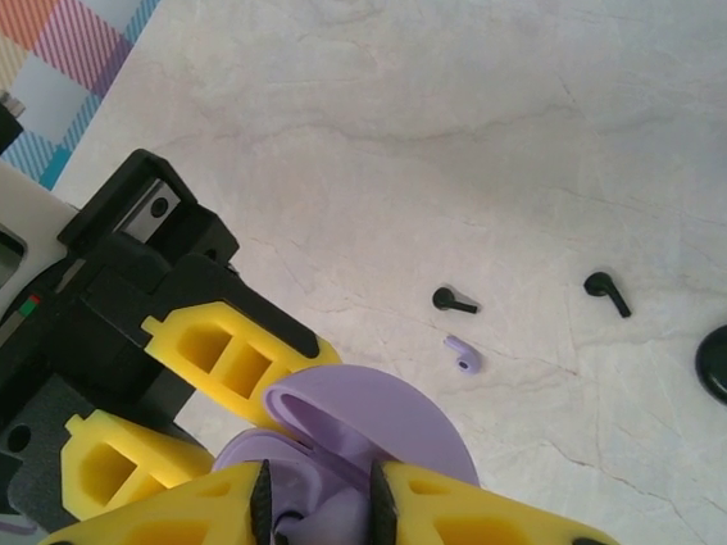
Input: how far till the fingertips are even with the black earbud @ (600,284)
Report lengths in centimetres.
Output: 21.6 cm forward.
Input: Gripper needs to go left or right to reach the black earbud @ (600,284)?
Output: It's right for the black earbud @ (600,284).
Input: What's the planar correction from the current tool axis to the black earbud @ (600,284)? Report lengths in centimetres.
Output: Shift 17.7 cm right and 5.7 cm down.
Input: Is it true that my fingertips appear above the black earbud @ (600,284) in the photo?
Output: No.
